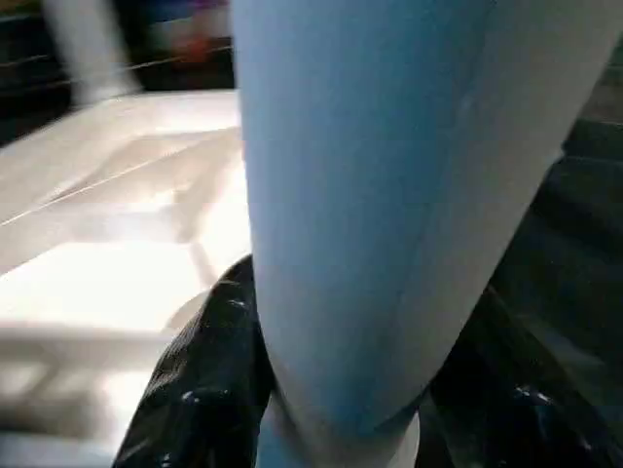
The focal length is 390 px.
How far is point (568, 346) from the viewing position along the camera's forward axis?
0.22m

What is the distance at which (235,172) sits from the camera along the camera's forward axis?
345 millimetres

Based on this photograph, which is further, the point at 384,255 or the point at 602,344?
the point at 602,344

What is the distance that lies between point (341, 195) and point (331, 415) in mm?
46

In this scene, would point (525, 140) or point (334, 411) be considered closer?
point (525, 140)

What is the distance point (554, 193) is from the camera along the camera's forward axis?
354mm

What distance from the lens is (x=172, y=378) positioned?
5.5 cm

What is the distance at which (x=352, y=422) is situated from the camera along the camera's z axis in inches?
2.85

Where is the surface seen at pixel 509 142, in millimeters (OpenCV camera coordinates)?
(23, -11, 44)

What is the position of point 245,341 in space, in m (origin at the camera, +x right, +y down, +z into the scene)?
(-0.010, 0.017, 0.063)

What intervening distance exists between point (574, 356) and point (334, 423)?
0.673ft

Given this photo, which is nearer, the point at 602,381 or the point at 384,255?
the point at 384,255

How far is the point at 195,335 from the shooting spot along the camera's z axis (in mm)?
63

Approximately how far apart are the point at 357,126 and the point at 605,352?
0.818 feet

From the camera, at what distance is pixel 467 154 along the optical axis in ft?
0.14

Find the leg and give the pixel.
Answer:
(360,195)

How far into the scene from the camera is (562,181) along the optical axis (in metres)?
0.37
